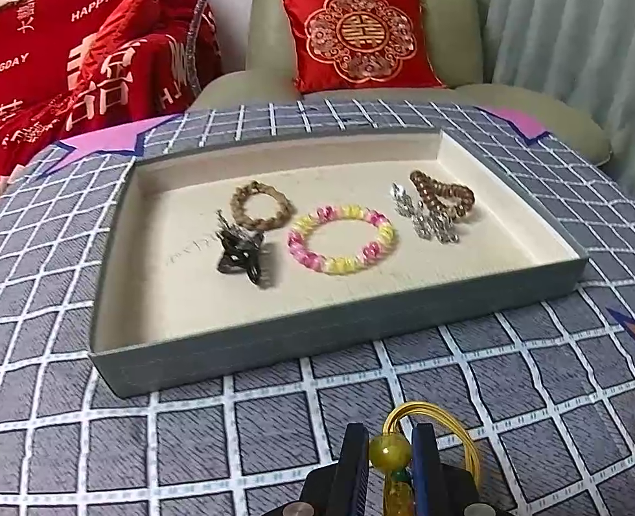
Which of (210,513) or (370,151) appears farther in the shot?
(370,151)

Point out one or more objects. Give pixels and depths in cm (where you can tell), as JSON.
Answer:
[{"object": "red cushion", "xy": [361, 43], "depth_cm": 98.2}, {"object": "grey tray", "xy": [323, 331], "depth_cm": 18.6}, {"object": "brown hair tie", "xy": [446, 192]}, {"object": "yellow bead", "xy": [391, 452], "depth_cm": 11.1}, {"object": "pink-yellow bracelet", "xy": [342, 240]}, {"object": "brown bead bracelet", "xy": [261, 205]}]

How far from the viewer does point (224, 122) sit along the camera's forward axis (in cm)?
47.9

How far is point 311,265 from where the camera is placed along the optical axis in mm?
243

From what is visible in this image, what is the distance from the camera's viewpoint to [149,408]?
0.173 meters

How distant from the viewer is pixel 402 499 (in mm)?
106

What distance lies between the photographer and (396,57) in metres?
0.996

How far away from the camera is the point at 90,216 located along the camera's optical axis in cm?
31.5

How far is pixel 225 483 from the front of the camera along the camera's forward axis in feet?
0.476

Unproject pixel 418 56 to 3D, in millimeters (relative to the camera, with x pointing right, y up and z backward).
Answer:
(256, 588, -1020)

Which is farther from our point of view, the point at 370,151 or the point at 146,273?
the point at 370,151

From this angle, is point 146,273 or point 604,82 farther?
point 604,82

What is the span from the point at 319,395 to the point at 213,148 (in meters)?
0.236

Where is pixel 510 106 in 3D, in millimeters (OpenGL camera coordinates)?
(467, 410, -891)

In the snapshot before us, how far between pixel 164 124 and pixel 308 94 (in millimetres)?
598

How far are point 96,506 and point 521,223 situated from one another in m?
0.325

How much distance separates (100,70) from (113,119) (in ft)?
0.426

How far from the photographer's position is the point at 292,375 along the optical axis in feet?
0.617
